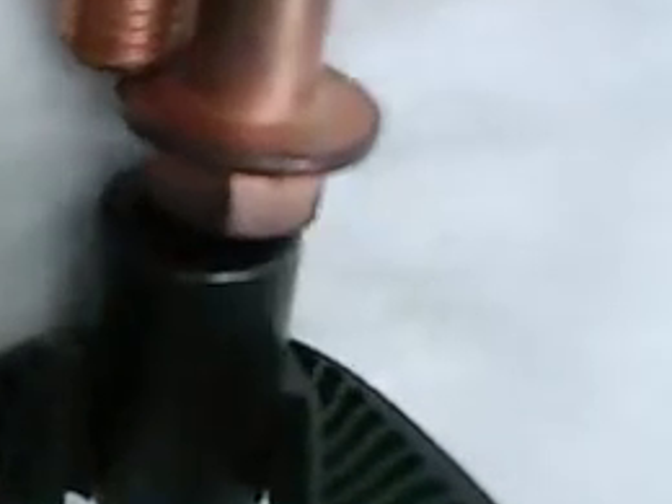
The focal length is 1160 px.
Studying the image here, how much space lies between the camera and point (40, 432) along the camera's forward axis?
10.7 centimetres

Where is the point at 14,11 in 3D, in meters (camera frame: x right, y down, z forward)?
(-0.025, -0.019, 0.087)

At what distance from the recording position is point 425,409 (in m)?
0.128

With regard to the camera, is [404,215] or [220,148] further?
[404,215]

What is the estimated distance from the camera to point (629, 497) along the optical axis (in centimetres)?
14.6

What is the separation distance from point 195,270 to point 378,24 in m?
0.025

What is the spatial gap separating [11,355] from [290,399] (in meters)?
0.027

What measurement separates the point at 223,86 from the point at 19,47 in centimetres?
1.9

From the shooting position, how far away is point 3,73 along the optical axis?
3.56 inches

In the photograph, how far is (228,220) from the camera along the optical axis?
0.091 meters

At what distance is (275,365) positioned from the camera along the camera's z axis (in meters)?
0.110

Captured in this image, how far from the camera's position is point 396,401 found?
12.7 cm

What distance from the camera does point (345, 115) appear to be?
3.48 inches

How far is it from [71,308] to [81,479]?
2.0cm

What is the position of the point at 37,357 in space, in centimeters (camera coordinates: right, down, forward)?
(-2.8, 1.0, 10.9)

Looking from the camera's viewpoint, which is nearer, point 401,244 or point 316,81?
point 316,81

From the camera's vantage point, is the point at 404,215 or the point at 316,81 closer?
the point at 316,81

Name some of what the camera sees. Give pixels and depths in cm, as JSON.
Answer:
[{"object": "held sleeve", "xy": [187, 355], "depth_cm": 10.2}]
